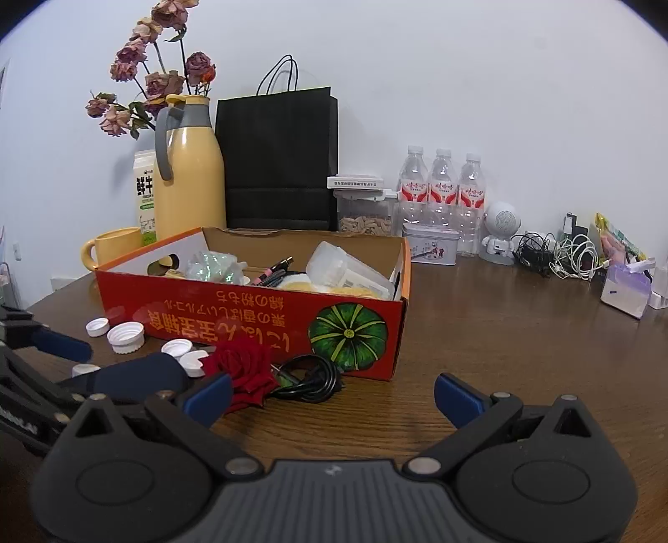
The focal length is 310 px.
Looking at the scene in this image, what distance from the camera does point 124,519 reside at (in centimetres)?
3.3

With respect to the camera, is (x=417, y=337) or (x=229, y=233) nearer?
(x=417, y=337)

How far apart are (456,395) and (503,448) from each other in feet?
0.184

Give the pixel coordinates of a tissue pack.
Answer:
(626, 288)

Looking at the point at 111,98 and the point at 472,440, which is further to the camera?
the point at 111,98

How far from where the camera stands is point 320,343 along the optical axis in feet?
0.771

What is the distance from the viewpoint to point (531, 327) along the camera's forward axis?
1.080ft

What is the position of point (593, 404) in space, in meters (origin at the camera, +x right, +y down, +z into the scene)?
(0.230, 0.092, 0.193)

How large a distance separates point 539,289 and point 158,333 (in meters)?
0.565

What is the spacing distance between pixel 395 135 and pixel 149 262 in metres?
0.544

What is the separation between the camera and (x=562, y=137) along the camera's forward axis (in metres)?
0.516

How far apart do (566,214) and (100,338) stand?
2.992 ft

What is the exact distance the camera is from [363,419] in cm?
20.2

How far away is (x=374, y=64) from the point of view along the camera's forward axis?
536mm

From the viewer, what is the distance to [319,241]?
43.8 cm

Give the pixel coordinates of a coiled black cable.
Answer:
(311, 378)

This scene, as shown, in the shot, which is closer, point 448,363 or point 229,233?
point 448,363

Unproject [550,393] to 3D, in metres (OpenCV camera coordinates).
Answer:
(0.189, 0.080, 0.216)

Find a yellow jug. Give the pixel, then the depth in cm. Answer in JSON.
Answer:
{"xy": [190, 176], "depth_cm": 44.5}

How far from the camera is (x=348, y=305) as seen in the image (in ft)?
0.710
